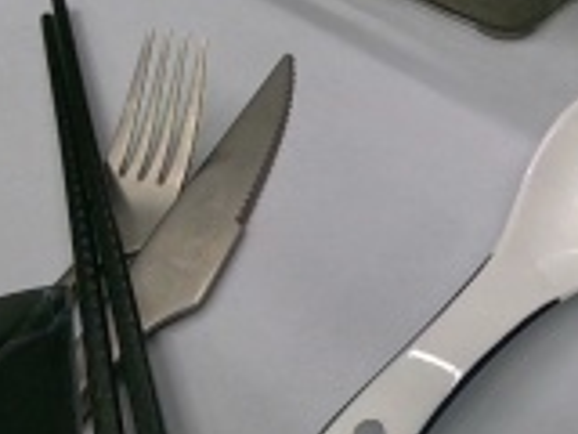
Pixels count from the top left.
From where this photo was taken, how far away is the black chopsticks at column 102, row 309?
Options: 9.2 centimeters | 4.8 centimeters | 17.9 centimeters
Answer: 17.9 centimeters
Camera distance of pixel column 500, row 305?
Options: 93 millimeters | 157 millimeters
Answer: 157 millimeters
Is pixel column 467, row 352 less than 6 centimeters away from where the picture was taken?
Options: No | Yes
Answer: No
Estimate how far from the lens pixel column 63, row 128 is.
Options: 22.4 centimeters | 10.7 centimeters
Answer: 22.4 centimeters
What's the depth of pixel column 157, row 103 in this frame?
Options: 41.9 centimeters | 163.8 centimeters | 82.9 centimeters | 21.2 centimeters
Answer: 21.2 centimeters
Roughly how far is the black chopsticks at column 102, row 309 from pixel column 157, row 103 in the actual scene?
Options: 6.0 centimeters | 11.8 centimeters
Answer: 6.0 centimeters
